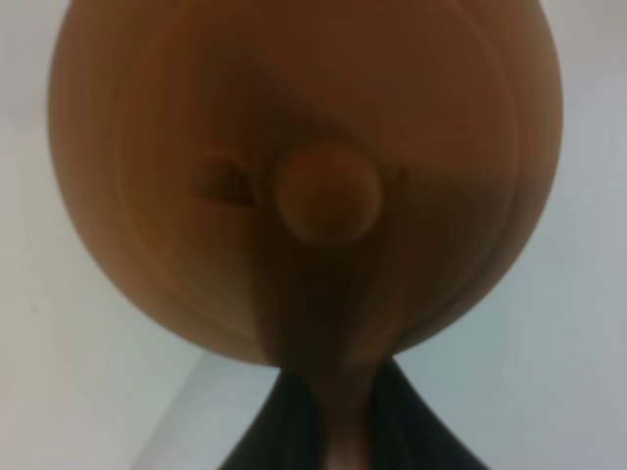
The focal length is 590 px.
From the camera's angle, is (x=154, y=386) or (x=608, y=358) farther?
(x=154, y=386)

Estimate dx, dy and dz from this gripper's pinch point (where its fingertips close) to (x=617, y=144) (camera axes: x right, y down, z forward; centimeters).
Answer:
(15.4, -8.0, 19.0)

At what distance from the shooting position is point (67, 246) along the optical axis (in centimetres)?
26.5

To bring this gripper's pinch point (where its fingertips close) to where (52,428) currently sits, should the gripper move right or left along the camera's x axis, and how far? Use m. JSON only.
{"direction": "left", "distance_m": 0.166}

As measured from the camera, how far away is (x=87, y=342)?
338 millimetres

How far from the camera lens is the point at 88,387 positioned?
0.374 m

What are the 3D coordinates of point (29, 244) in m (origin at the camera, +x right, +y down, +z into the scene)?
(-0.115, 0.002, 0.243)

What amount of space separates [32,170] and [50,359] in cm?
14.3

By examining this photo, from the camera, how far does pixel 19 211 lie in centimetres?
22.5

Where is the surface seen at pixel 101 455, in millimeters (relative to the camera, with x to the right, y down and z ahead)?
(-156, 161, 442)

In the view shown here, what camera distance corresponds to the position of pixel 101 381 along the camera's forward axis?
38.2cm

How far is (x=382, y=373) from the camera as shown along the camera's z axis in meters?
0.107

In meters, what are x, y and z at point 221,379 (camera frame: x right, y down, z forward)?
(-0.070, 0.110, 0.462)

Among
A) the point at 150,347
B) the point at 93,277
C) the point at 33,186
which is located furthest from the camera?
the point at 150,347

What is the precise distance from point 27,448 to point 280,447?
340 mm

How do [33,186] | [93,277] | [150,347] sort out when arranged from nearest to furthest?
[33,186]
[93,277]
[150,347]

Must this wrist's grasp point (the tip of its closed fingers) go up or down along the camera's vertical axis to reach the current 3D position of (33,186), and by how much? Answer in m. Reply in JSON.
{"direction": "up", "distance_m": 0.050}

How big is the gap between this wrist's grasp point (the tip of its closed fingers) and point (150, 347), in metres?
0.308

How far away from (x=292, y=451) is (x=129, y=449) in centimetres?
41.6

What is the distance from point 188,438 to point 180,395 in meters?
0.034

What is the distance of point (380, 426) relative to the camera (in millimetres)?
96

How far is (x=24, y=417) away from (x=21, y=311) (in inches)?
3.92

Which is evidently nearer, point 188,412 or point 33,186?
point 33,186

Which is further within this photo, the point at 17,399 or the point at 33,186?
the point at 17,399

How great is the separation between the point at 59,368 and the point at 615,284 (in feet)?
1.038

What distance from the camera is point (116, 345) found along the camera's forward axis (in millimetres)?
366

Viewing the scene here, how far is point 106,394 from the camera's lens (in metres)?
0.400
